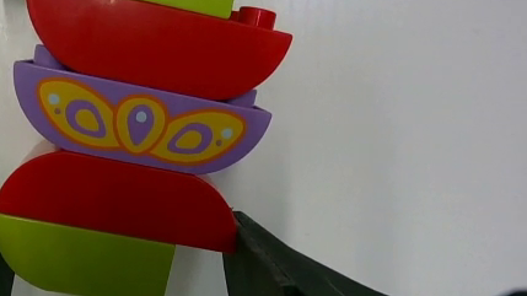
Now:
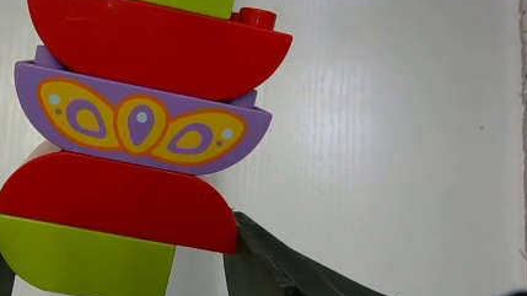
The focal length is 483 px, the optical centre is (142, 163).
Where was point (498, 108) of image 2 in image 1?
out of view
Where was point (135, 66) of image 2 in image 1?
moved
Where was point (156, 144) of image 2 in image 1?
moved
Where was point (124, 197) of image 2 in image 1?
moved
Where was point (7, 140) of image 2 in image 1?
out of view
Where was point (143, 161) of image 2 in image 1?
moved
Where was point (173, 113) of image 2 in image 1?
moved
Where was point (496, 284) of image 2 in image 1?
out of view
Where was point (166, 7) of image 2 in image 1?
moved
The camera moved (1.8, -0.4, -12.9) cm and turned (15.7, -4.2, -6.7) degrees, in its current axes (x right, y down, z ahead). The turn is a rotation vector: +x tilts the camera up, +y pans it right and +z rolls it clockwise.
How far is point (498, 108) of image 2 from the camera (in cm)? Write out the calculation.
Match in image 1: out of view, so can't triangulate
Estimated depth ≈ 28.7 cm
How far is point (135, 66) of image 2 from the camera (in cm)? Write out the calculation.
Match in image 1: it moved, so can't triangulate
Estimated depth ≈ 11.4 cm
